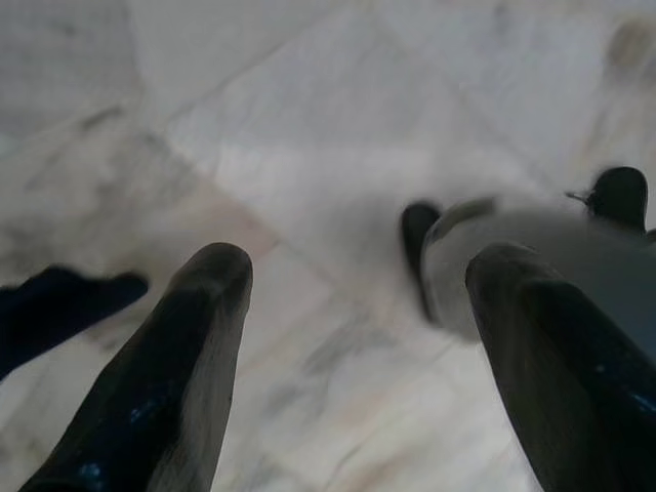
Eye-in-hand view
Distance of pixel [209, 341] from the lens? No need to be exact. approx. 6 cm
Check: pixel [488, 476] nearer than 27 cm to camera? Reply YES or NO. NO
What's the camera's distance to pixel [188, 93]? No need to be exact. approx. 56 cm
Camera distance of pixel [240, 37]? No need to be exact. approx. 56 cm
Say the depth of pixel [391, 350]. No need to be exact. approx. 62 cm
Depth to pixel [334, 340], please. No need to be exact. approx. 62 cm
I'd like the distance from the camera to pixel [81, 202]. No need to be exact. approx. 58 cm
